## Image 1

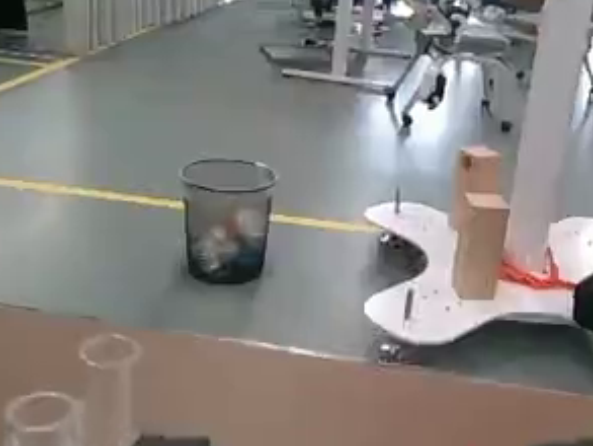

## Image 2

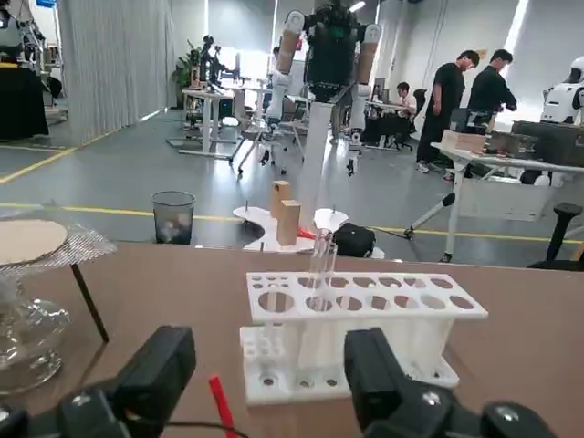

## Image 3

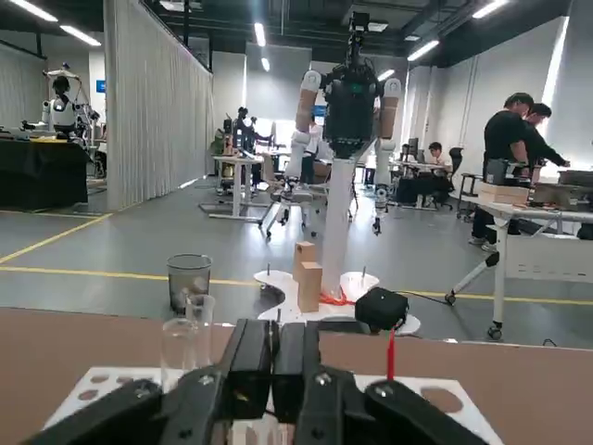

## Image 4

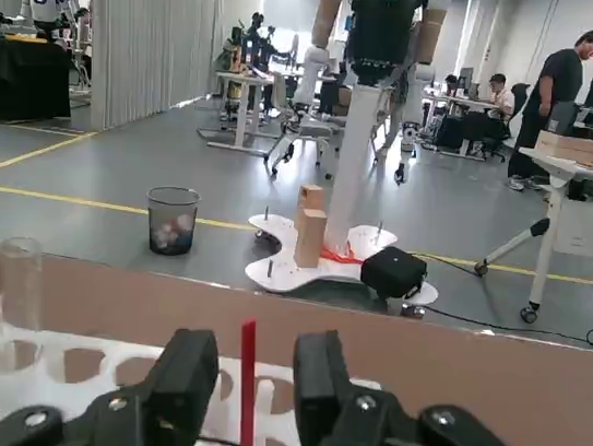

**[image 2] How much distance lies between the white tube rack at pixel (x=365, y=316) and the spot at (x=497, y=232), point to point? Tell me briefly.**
Looks like 3.31 m.

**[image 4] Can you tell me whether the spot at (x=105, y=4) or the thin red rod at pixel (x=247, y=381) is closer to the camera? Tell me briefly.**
The thin red rod at pixel (x=247, y=381) is in front.

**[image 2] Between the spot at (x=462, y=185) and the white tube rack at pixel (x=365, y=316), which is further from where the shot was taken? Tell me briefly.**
It would be the spot at (x=462, y=185).

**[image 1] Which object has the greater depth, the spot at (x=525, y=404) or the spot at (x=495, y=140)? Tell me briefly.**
The spot at (x=495, y=140) sits farther back.

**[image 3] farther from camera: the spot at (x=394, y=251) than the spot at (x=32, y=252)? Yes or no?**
yes

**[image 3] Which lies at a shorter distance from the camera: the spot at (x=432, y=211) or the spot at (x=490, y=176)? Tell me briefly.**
That would be the spot at (x=490, y=176).

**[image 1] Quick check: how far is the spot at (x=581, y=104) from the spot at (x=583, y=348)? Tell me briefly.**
It's about 2.96 m.

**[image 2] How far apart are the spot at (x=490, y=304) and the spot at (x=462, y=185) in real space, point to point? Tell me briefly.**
1.93 m or so.

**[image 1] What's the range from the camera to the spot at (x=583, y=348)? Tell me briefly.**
About 1.95 m from the camera.

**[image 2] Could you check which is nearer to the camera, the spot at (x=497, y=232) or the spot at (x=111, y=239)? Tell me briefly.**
Closer: the spot at (x=111, y=239)

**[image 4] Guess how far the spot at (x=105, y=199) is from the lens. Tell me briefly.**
Roughly 2.60 m.

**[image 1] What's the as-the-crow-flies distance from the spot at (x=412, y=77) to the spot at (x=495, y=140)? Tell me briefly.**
That's roughly 1.02 m.

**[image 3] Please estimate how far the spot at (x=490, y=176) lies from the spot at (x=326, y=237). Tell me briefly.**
I get 1.11 m.

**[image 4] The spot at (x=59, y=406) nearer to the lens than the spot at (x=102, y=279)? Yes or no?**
yes

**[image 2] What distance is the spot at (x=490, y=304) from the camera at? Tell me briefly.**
Close to 0.53 m.

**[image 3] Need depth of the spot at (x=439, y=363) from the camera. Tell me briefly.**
0.41 m from the camera.

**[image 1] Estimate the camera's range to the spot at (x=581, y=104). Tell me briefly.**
Approximately 4.54 m.

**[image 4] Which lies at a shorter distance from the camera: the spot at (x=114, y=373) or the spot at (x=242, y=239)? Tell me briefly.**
I'd say the spot at (x=114, y=373).

